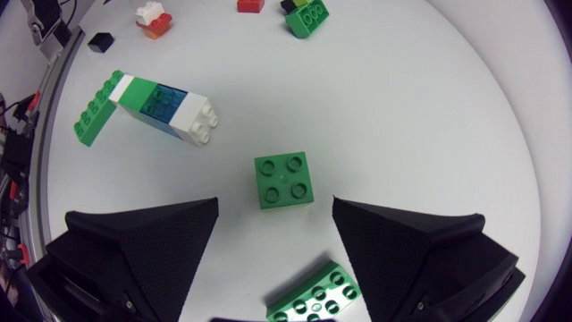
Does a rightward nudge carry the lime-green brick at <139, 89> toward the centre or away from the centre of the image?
toward the centre
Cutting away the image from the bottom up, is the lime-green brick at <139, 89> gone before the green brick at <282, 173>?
no
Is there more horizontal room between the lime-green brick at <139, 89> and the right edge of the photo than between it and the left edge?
yes
